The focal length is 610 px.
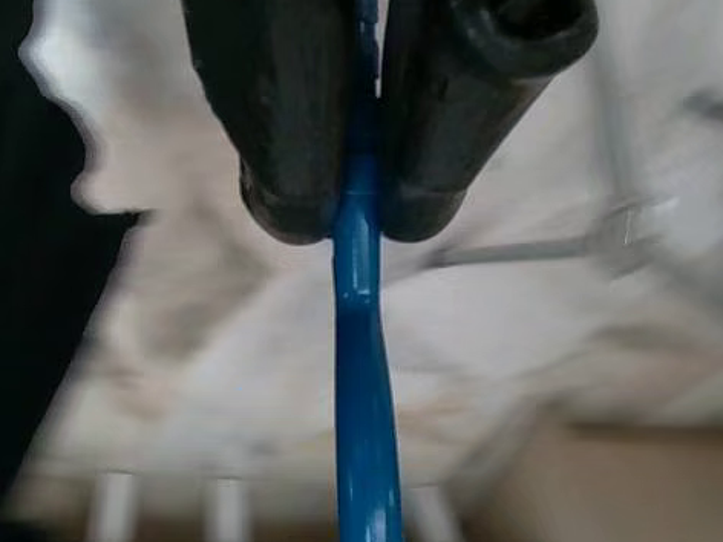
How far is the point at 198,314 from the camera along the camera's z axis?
0.884 metres

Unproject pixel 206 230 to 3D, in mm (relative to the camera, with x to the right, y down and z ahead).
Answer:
(-209, -54, 820)

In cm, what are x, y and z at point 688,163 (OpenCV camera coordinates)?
(46.9, -15.5, 90.1)

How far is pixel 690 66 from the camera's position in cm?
83.8

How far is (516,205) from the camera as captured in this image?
0.878m

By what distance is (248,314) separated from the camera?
90.1cm

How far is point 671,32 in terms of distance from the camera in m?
0.816

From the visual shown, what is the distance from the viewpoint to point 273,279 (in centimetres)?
87.7

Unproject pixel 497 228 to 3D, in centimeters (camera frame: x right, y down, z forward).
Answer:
(19.3, -6.0, 89.3)

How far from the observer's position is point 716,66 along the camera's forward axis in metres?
0.845

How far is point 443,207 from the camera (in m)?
0.091

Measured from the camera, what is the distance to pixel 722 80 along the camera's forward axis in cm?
85.4
